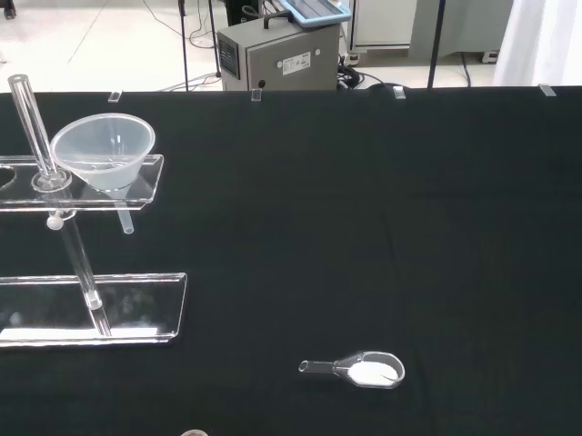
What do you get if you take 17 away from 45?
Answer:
28
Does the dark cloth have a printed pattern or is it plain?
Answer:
It's plain black
Compute the depth of the point near (103, 150) in camera coordinates. (in millimetres) No need to be exact.
Answer:
526 mm
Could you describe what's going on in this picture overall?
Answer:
A table covered in black cloth holds some lab-style equipment, including a clear stand on the left and a small glass vessel with white material in it near the bottom. Behind the table there is a bright floor with cables and a grey metal box with a handle on top.
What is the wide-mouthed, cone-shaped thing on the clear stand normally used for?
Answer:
Pouring things into narrow openings
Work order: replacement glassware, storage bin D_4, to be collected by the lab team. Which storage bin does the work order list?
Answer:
The work order lists storage bin D_4.
